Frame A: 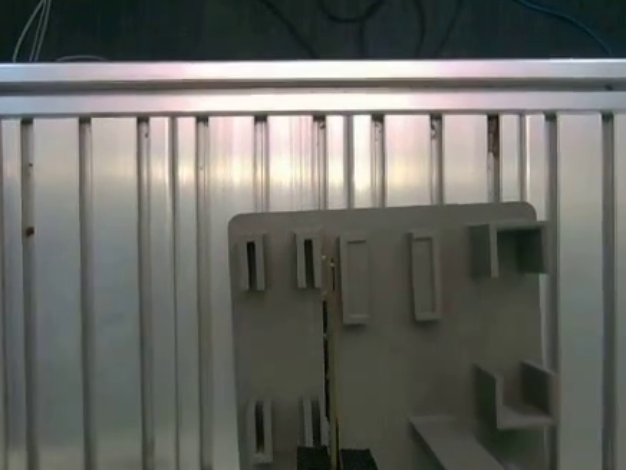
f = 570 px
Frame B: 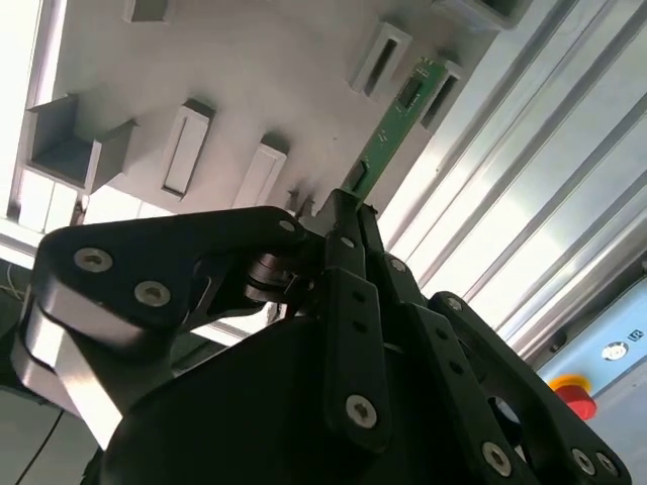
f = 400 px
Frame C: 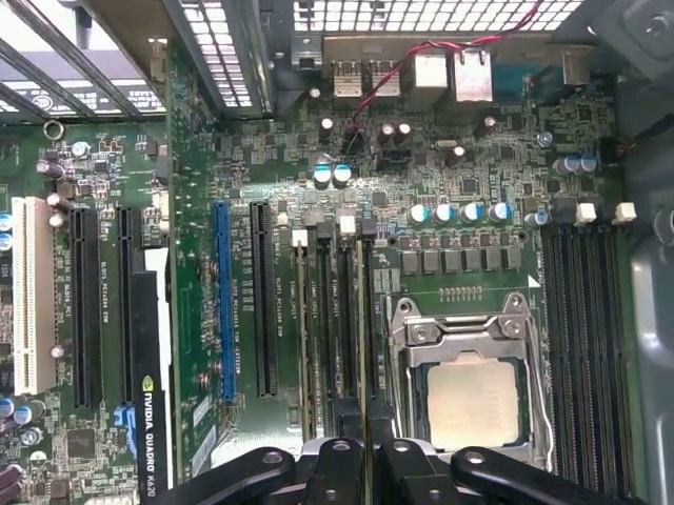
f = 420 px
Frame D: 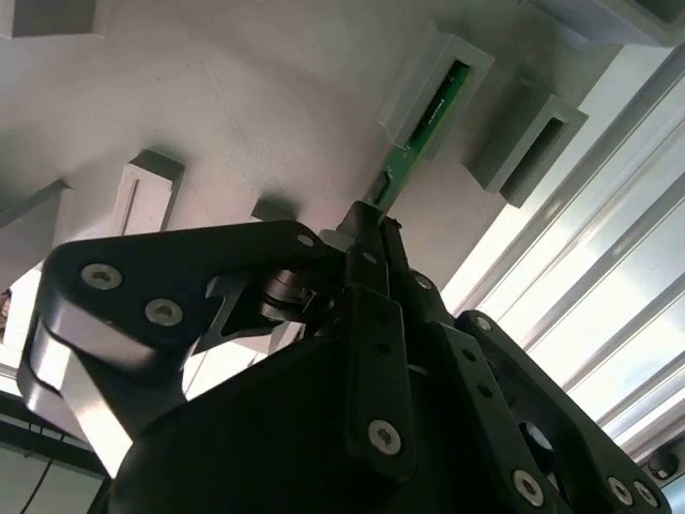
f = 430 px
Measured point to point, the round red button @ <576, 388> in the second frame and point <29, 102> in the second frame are 0.42 m apart.
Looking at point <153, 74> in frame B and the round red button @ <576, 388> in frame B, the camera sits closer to point <153, 74> in frame B.
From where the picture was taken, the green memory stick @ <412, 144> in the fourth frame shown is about 0.14 m away.
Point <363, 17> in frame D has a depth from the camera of 0.14 m.
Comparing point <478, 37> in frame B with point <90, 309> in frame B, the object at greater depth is point <478, 37> in frame B.
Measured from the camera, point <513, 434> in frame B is 0.09 m away.
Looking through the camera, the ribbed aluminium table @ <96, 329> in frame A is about 0.38 m away.
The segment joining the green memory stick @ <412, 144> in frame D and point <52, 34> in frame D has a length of 0.11 m.
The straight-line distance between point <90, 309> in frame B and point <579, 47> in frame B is 0.26 m.
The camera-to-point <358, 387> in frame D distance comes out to 0.07 m.
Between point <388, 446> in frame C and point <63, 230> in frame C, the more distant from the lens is point <63, 230> in frame C.
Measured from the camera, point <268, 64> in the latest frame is 0.14 m away.
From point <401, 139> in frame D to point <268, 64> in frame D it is 0.05 m.
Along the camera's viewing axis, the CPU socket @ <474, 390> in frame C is 0.20 m out.
